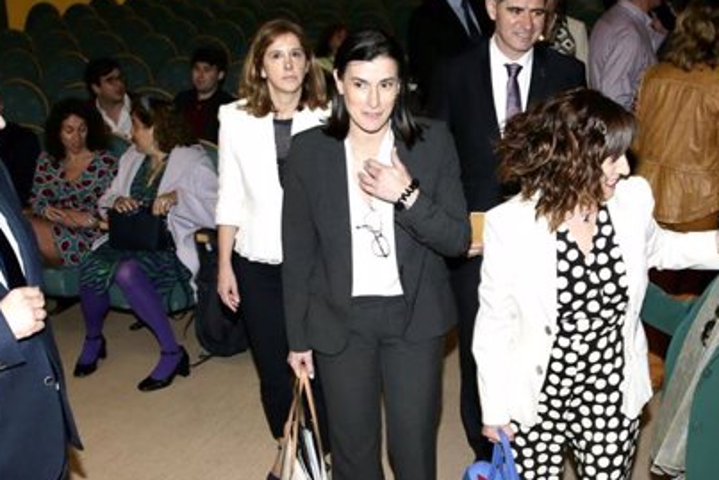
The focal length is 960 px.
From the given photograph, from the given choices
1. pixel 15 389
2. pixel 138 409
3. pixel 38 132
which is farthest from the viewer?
pixel 38 132

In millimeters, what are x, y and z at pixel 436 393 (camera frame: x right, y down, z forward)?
(220, 439, 2712)

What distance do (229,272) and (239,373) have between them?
1386 millimetres

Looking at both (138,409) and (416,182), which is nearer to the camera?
(416,182)

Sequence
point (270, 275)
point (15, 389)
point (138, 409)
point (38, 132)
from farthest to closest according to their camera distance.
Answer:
point (38, 132) > point (138, 409) > point (270, 275) > point (15, 389)

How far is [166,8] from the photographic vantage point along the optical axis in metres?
11.6

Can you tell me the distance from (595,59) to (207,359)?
7.88 feet

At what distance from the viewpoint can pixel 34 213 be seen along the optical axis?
479cm

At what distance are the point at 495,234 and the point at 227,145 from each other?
3.97 feet

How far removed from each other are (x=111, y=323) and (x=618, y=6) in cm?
313

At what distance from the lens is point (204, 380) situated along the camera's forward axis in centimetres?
454

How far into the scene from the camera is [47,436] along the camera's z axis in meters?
2.21

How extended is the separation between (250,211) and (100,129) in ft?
6.39

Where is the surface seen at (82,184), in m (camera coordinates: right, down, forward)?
(-1.34, -0.27, 4.76)

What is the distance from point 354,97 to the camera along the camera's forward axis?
2.46 meters

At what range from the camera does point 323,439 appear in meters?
3.65

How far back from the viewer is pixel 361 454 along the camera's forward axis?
2.73m

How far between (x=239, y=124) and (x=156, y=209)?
1451mm

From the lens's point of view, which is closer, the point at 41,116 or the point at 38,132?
the point at 38,132

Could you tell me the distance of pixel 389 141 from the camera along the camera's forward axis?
102 inches

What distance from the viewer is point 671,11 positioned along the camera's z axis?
653cm

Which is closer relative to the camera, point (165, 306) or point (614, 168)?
point (614, 168)

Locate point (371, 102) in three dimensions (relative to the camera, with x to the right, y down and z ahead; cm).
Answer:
(3, -35, 245)
